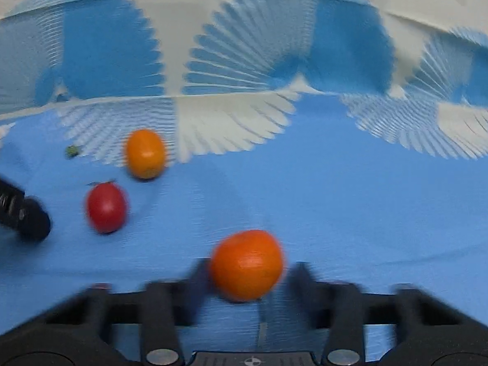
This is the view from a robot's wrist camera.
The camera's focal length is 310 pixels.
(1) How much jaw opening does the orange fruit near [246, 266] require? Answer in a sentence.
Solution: To grasp the orange fruit near [246, 266], the gripper must open about 32 mm.
